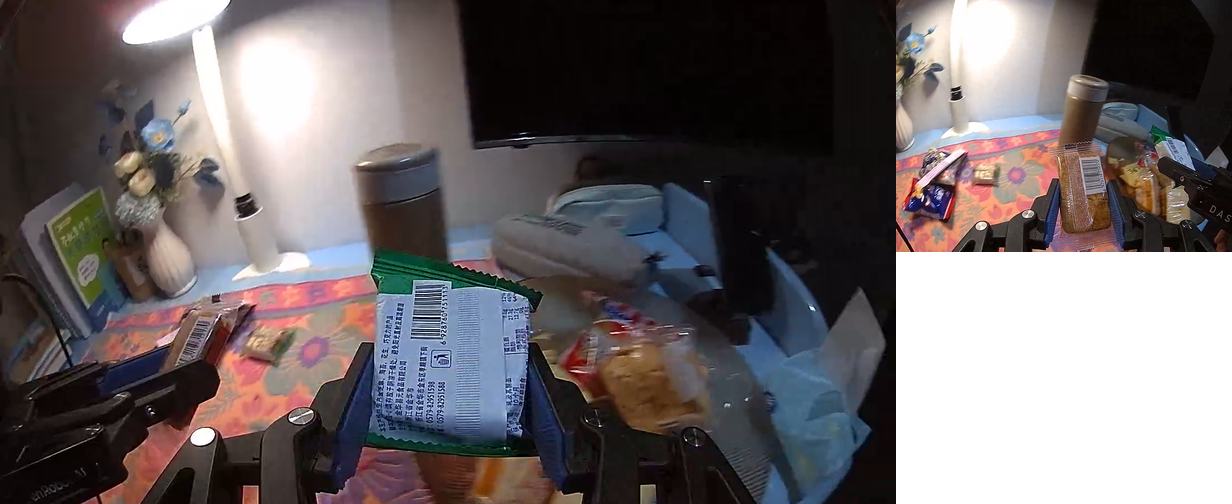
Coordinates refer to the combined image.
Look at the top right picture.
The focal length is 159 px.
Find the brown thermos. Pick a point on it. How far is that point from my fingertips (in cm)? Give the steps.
Where the fingertips would meet: pixel (1080, 184), depth ≈ 13.1 cm
Brown thermos: pixel (1081, 113), depth ≈ 26.6 cm
Ahead = object depth − fingertip depth = 26.6 − 13.1 = 13.5 cm
Right of the fingertips ≈ 0.1 cm
Down from the fingertips ≈ -8.6 cm
Distance = √(ahead² + right² + down²) = √(13.5² + 0.1² + (-8.6)²) = 16.0 cm
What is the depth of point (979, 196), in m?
0.245
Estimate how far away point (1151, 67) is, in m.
0.522
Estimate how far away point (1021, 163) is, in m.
0.337
